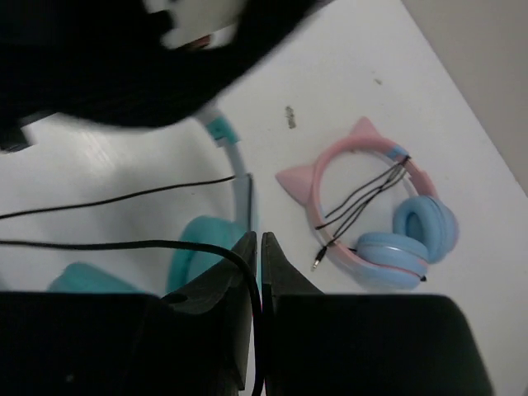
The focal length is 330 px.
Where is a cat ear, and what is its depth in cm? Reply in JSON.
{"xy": [295, 181], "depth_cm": 39.7}
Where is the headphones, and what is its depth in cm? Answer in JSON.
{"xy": [393, 260], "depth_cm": 36.5}
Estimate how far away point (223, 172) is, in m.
0.380
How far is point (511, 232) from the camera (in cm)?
54.7
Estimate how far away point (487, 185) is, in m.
0.544
